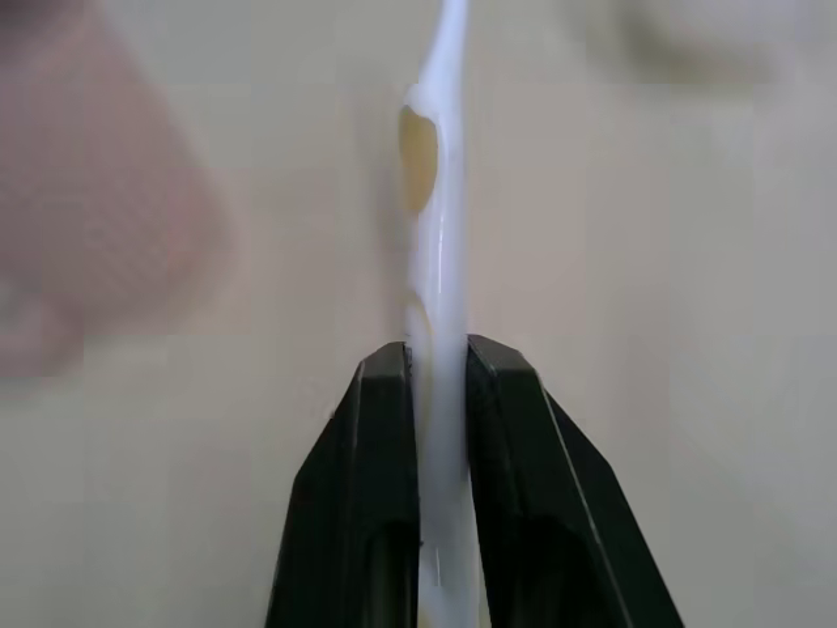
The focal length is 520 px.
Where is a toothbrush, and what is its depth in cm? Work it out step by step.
Pixel: (432, 143)
Opposite edges: (408, 314), (465, 313)
Size in pixels = sqrt((465 - 408)**2 + (314 - 313)**2) = 57 px
Real size ~ 1.0 cm
Distance from the camera = focal length * real size / size in pixels = 520 * 1.0 / 57 = 9.1 cm
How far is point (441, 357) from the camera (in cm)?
8.5
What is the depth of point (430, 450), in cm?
8.0
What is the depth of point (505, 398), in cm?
7.0
